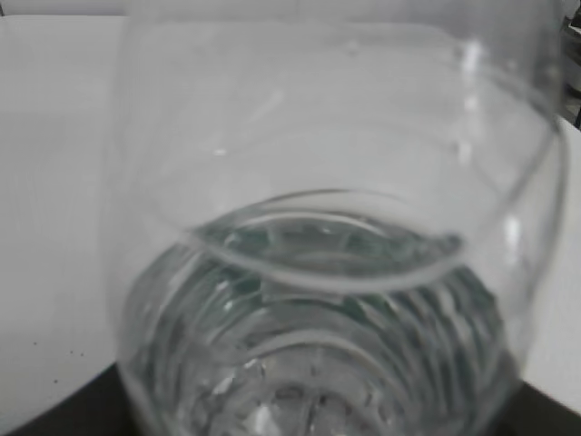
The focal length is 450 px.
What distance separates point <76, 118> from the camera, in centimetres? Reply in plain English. The depth of point <76, 118> is 33.8 centimetres.
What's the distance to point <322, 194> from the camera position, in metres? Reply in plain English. Along the camera's viewing axis, point <322, 194> is 0.267 metres out.
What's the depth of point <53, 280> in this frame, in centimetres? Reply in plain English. From the lens, point <53, 280> is about 20.3 centimetres away.
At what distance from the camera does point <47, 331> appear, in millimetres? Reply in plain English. Along the camera's viewing axis, point <47, 331> is 180 millimetres out.
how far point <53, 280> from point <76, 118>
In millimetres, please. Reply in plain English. In the real scene, point <53, 280> and point <76, 118> are separated by 176 millimetres, point to point.
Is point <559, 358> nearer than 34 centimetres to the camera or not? Yes.
